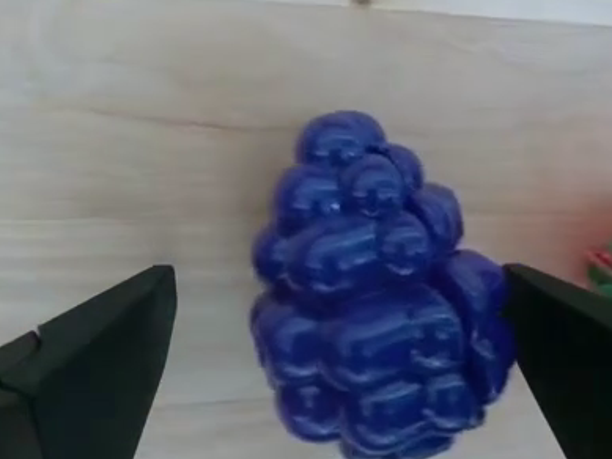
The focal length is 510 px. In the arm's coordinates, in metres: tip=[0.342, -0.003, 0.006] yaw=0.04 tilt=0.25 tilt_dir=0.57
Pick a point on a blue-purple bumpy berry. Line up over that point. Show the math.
Blue-purple bumpy berry: pixel (379, 301)
Going straight down, the gripper lands at: (342, 291)
Offset right in the image ≈ 0.000 m
Offset up in the image ≈ 0.007 m
Image right, in the arm's axes = (cos(yaw), sin(yaw)) = (cos(0.04), sin(0.04)) = (0.999, 0.040)
Image up, in the arm's axes = (-sin(yaw), cos(yaw)) = (-0.040, 0.999)
Move = offset right × image right + offset up × image up = 0.000 × (0.999, 0.040) + 0.007 × (-0.040, 0.999) = (0.000, 0.007) m
New position = tip + move = (0.342, -0.003) + (0.000, 0.007) = (0.342, 0.004) m
Distance to move = √(0.000² + 0.007²) = 0.007 m
Lined up before moving (within 0.02 m)? 0.007 < 0.02, so yes
